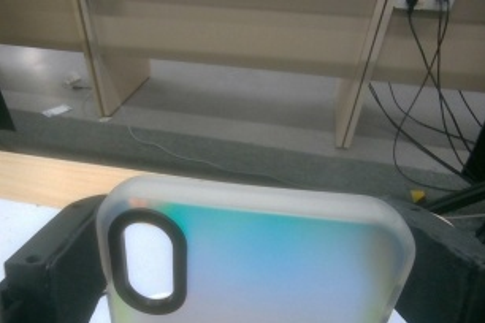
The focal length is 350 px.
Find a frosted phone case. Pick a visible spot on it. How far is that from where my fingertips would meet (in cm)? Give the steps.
Where the fingertips would meet: at (234, 210), depth ≈ 11.2 cm
Frosted phone case: at (292, 258), depth ≈ 7.8 cm
Ahead = object depth − fingertip depth = 7.8 − 11.2 = -3.4 cm
Right of the fingertips ≈ 1.0 cm
Down from the fingertips ≈ 0.9 cm
Straight-line distance = √(ahead² + right² + down²) = √((-3.4)² + 1.0² + 0.9²) = 3.7 cm
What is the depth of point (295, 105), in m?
1.92
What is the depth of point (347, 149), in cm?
158.0
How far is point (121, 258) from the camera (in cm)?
8.4
